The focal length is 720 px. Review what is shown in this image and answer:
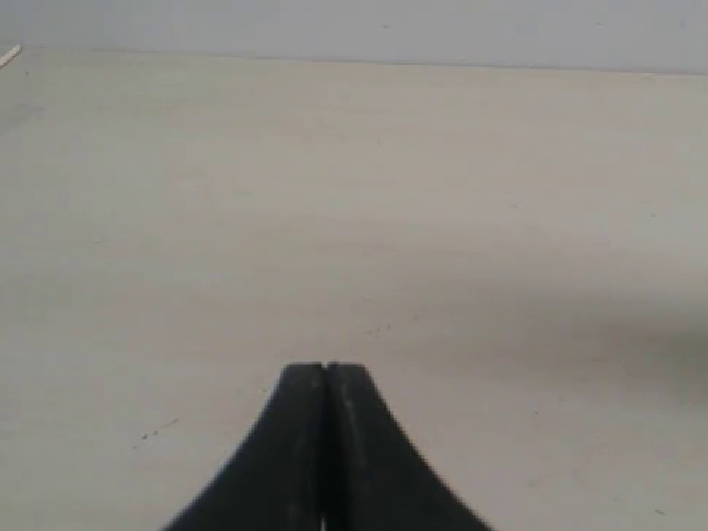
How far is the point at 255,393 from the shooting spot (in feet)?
1.133

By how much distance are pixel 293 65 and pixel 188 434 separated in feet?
1.351

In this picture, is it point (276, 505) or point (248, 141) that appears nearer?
point (276, 505)

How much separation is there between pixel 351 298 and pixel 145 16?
1.272 feet

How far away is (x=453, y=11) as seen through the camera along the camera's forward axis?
2.037 ft

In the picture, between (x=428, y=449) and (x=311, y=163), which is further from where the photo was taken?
(x=311, y=163)

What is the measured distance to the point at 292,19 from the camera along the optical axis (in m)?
0.632

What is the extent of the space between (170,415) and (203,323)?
61mm

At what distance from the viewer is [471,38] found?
2.085 feet

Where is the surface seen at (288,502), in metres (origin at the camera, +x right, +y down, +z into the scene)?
(-0.007, 0.025, 0.077)

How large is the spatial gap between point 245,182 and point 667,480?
30.6cm

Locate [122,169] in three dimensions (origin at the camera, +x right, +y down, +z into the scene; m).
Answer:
(-0.163, -0.067, 0.499)

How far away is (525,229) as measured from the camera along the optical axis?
1.486 ft

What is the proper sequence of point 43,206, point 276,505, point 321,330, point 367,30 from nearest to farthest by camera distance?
1. point 276,505
2. point 321,330
3. point 43,206
4. point 367,30

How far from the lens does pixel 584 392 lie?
352 mm

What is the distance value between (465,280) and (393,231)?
0.061 metres

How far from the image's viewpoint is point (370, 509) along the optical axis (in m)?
0.077

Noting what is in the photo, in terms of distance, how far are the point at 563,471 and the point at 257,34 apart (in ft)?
1.556

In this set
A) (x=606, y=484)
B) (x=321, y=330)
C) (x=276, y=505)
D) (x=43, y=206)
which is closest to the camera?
(x=276, y=505)

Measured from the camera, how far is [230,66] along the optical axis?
641 mm

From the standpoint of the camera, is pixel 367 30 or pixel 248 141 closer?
pixel 248 141

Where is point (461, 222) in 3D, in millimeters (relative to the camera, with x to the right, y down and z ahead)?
(68, -28, 459)

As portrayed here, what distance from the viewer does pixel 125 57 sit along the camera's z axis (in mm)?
653
